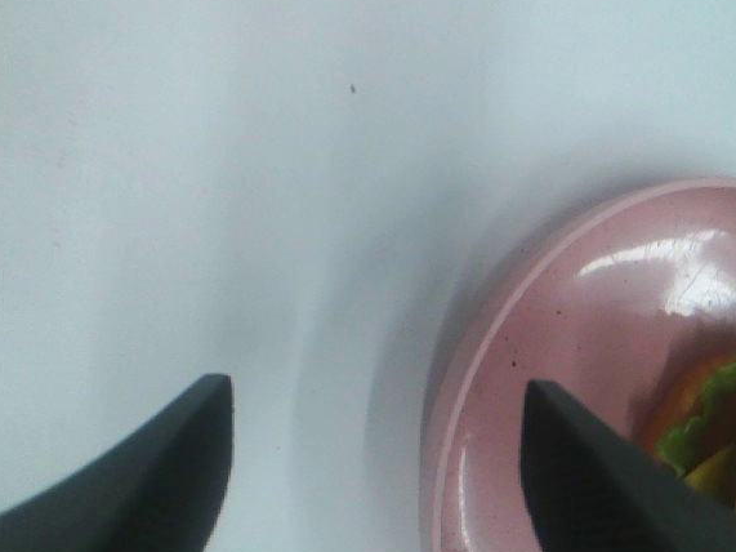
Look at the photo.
Give me the depth of pixel (356, 483). [meters] Digits only. -> 0.206
Could you estimate how far the round pink plate at (579, 308) is from the camera, in meters? Digits only. -> 0.213
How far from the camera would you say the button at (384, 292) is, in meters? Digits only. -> Not in view
